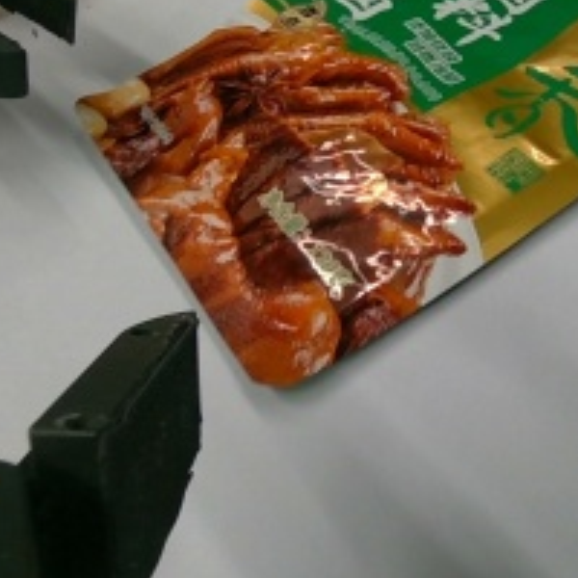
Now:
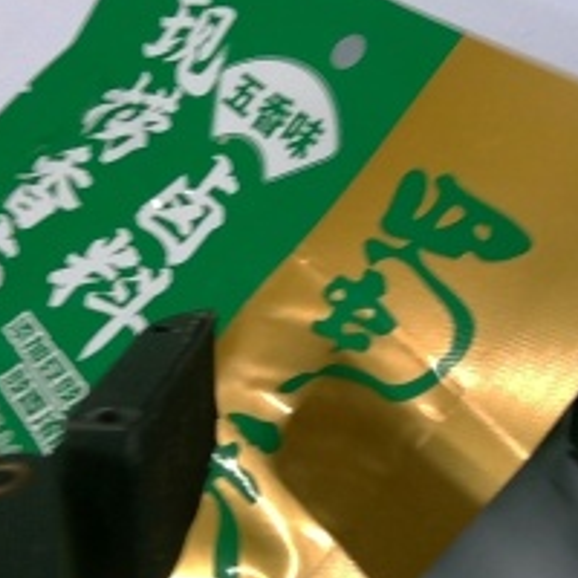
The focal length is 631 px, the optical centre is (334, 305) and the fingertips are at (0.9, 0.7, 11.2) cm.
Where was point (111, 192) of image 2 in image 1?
out of view
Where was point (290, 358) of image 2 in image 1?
out of view
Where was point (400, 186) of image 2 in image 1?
out of view
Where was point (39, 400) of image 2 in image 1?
[431, 56]
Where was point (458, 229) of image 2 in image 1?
out of view
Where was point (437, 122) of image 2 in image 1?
out of view
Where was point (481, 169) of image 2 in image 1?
out of view
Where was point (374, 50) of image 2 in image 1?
out of view
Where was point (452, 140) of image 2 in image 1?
out of view
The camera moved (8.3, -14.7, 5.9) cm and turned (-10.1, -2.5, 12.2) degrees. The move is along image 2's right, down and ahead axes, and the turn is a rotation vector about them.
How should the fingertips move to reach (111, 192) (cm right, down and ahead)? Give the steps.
Match in image 1: out of view, so can't triangulate
Estimated depth ≈ 15.0 cm
Right of the camera = (x − centre x) × depth ÷ focal length = (111 − 334) × 15.0 ÷ 631 = -5.3 cm
Down from the camera = (y − centre y) × depth ÷ focal length = (192 − 305) × 15.0 ÷ 631 = -2.7 cm
Offset = (right, down, depth) − fingertips = (-5.3, -2.7, 15.0) − (0.9, 0.7, 11.2) = (-6.2, -3.4, 3.8) cm
Between the fingers? no
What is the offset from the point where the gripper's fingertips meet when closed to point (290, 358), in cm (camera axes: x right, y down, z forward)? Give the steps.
Match in image 1: out of view, so can't triangulate
Estimated depth ≈ 12.3 cm
Right of the camera = (x − centre x) × depth ÷ focal length = (290 − 334) × 12.3 ÷ 631 = -0.9 cm
Down from the camera = (y − centre y) × depth ÷ focal length = (358 − 305) × 12.3 ÷ 631 = 1.0 cm
Offset = (right, down, depth) − fingertips = (-0.9, 1.0, 12.3) − (0.9, 0.7, 11.2) = (-1.8, 0.3, 1.1) cm
Between the fingers? maybe
